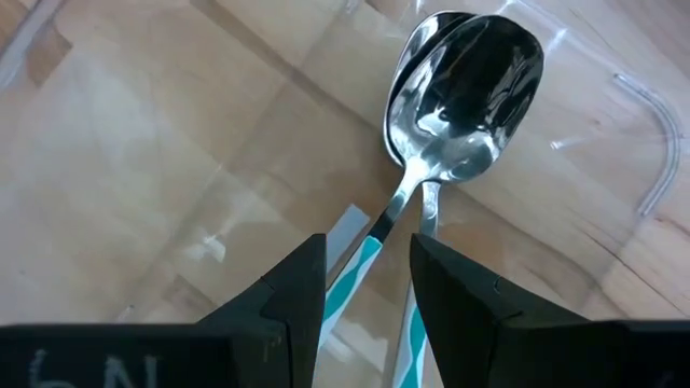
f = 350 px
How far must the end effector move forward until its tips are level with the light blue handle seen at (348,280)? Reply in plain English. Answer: The gripper's remaining advance to be level with the light blue handle seen at (348,280) is 0.6 inches.
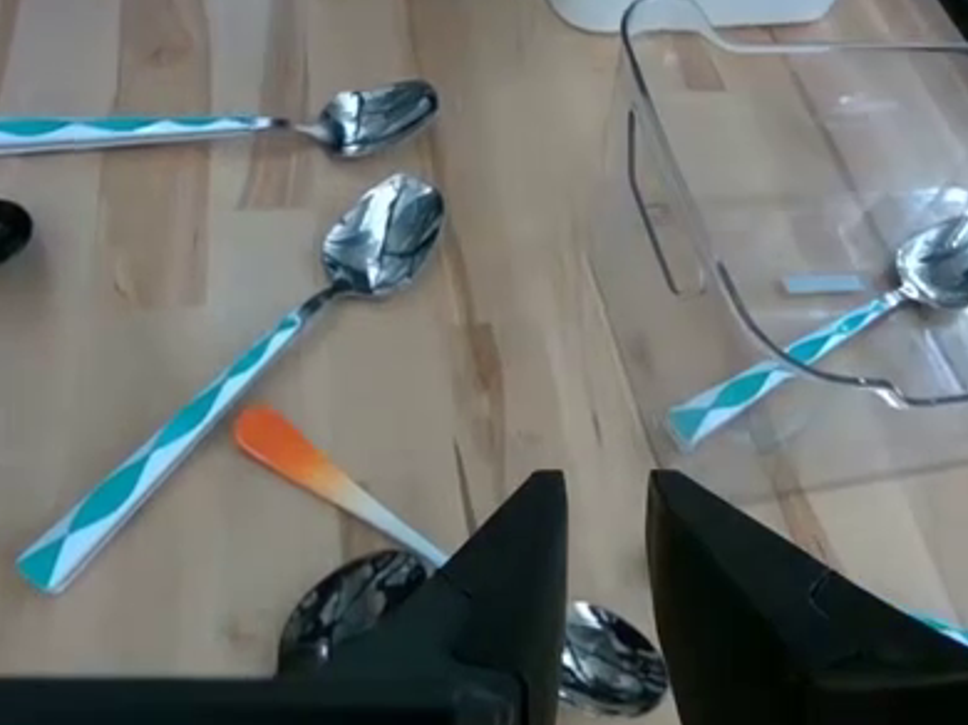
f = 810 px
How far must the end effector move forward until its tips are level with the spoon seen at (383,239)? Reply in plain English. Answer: The gripper's remaining advance to be level with the spoon seen at (383,239) is 8.7 inches.
